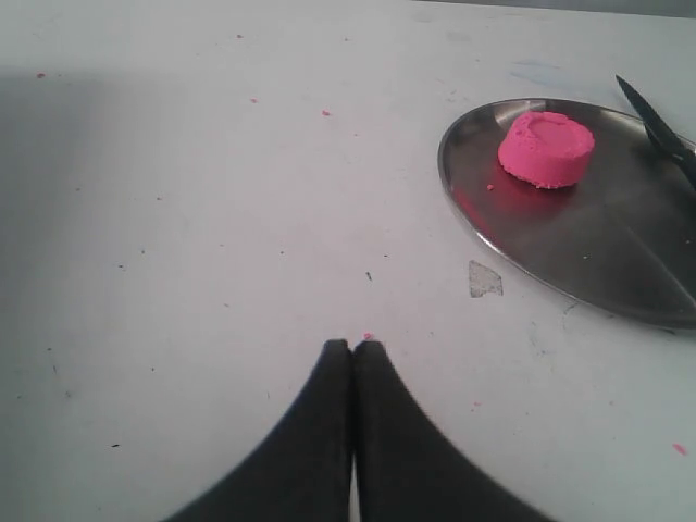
If I push the plate located at (610, 239) from its left side, will it move toward the centre or away from the centre of the photo? Away from the centre.
A stop to keep the pink dough from being shoved away by the gripper should go on which side of the pink dough, right or left, in the camera's view? Right.
To bring the pink dough within the gripper's grasp, should the gripper travel toward the camera image's left side? No.
